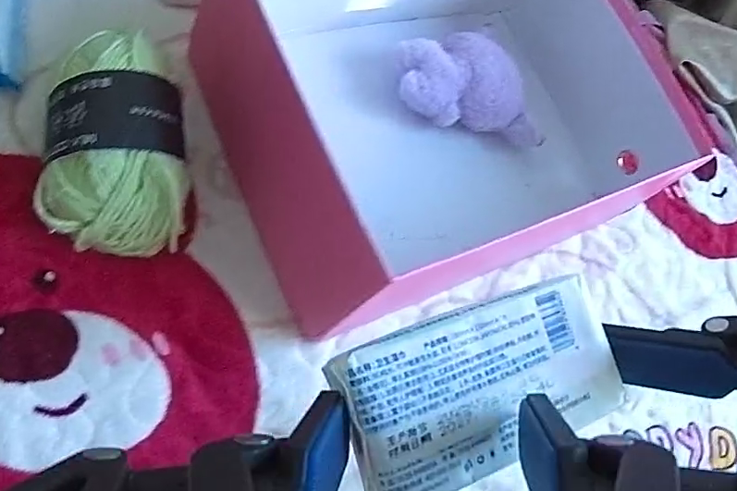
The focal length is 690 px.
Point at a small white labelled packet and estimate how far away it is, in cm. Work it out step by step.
Location: (436, 394)
Edge pixels: (443, 315), (499, 469)
Apparent size = sqrt((499 - 443)^2 + (469 - 315)^2) = 164 px
True size: about 4.0 cm
Depth = focal length * true size / apparent size = 690 * 4.0 / 164 = 16.8 cm
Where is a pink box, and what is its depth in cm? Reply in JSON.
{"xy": [302, 127], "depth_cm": 30.6}
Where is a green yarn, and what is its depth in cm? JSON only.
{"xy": [123, 202], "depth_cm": 30.2}
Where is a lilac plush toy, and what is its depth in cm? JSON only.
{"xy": [457, 80], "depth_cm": 45.9}
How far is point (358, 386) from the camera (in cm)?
14.9
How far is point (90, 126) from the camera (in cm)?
29.3
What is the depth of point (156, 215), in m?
0.315
